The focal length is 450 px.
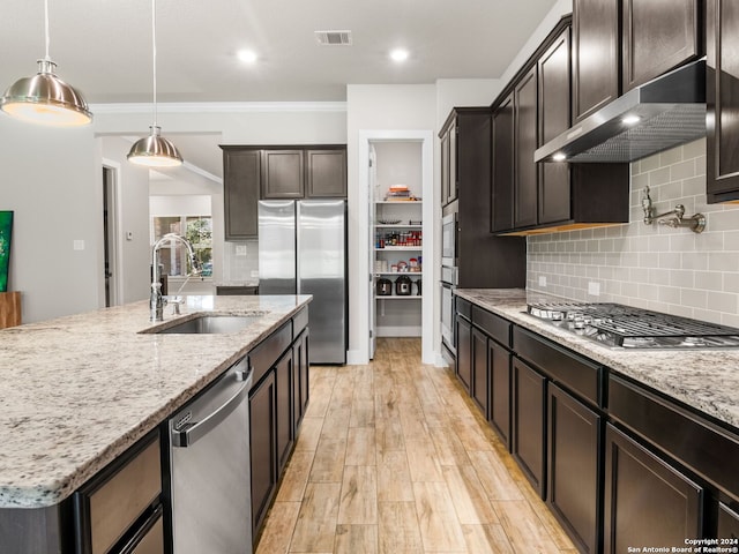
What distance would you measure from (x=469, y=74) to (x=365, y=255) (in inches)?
83.5

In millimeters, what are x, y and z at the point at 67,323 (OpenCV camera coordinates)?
(-1357, 210, 2023)

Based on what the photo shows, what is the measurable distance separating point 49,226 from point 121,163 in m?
1.55

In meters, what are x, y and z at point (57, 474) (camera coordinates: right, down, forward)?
(-0.44, 0.28, 0.63)

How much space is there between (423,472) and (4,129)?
605 centimetres

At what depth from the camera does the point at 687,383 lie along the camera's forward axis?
106 centimetres

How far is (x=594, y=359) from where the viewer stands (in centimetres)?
143

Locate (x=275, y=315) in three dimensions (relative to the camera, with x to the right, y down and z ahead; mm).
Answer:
(-476, 196, 2277)

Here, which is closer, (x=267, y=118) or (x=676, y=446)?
(x=676, y=446)

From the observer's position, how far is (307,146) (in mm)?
5012

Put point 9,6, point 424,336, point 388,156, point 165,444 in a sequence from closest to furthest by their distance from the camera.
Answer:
point 165,444 → point 9,6 → point 424,336 → point 388,156

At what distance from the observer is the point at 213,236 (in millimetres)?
10297

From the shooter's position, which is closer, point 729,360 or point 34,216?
point 729,360

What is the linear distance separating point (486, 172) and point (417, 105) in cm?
143

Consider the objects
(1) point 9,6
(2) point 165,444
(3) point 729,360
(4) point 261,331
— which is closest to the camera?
(2) point 165,444

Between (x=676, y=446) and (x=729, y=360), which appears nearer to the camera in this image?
(x=676, y=446)

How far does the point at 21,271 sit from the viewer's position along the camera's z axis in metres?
5.32

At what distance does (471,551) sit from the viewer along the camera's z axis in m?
1.76

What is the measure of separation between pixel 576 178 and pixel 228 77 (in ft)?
12.0

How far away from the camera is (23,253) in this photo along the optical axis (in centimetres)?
532

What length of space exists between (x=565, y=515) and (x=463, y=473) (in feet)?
2.42

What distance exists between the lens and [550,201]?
106 inches

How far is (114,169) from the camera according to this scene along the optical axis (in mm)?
6312
